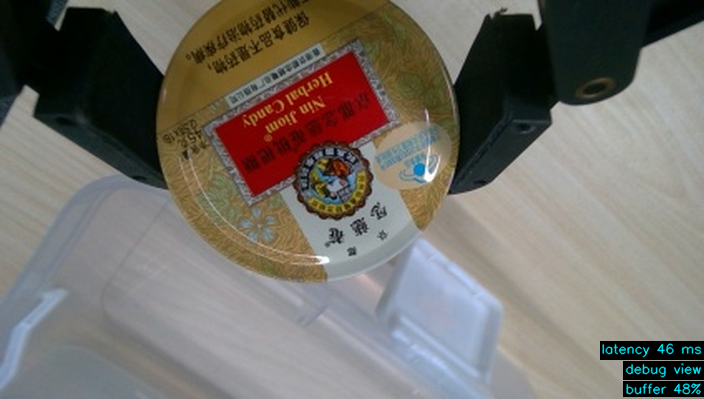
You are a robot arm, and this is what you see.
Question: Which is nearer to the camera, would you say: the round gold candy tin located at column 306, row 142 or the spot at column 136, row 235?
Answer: The round gold candy tin located at column 306, row 142.

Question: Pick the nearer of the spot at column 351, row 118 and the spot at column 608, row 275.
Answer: The spot at column 351, row 118.

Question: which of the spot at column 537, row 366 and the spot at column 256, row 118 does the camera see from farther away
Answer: The spot at column 537, row 366.

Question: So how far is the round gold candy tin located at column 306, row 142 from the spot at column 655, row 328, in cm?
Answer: 32.0 cm.

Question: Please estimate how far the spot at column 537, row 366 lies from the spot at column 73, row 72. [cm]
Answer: 32.4 cm.

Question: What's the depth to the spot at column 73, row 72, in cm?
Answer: 6.1 cm.

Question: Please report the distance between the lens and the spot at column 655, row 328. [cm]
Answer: 26.4 cm.

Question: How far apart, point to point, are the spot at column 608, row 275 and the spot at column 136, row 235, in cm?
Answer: 33.0 cm.

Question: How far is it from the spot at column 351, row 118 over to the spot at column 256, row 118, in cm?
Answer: 1.9 cm.

